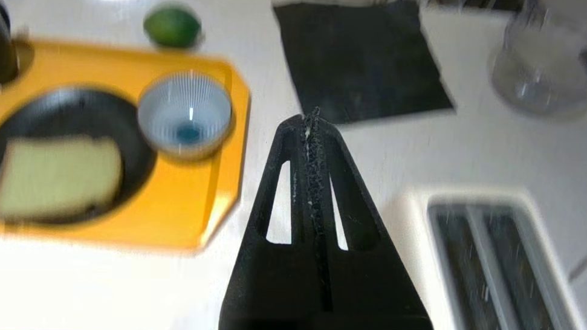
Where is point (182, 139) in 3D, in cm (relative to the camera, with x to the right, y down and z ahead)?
(-14.6, -3.3, 50.0)

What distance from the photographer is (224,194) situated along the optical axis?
1.500 ft

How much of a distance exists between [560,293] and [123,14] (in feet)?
2.163

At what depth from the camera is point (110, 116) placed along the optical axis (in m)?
0.495

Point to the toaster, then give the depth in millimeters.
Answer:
(496, 269), 321 millimeters

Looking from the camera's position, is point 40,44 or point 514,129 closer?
point 40,44

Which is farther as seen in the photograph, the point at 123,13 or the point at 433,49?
the point at 433,49

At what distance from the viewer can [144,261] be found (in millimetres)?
435

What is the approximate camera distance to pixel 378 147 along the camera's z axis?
56.1cm

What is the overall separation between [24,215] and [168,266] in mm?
166

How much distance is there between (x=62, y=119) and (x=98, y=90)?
0.194ft

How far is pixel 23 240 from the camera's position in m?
0.424

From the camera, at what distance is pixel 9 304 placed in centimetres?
39.2

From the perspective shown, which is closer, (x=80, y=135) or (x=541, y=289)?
(x=541, y=289)

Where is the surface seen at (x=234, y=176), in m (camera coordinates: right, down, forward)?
(-0.073, 0.013, 0.470)

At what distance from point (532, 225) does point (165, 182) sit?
1.290ft

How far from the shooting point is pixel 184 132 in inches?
19.85

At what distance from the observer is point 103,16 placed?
0.595 metres
